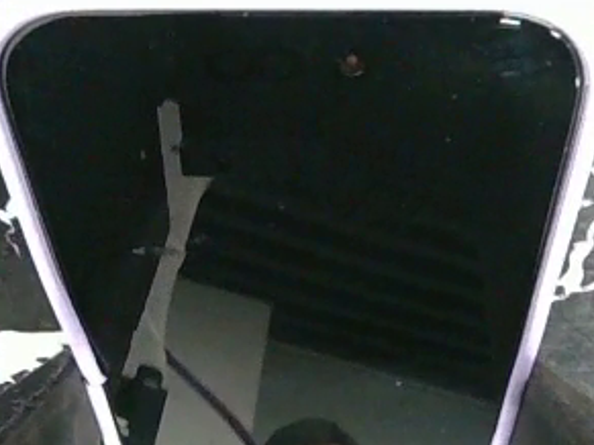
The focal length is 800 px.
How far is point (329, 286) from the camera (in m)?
0.121
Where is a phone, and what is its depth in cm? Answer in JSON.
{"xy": [294, 166], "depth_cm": 10.5}
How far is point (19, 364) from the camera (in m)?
0.149
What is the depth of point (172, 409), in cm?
14.1
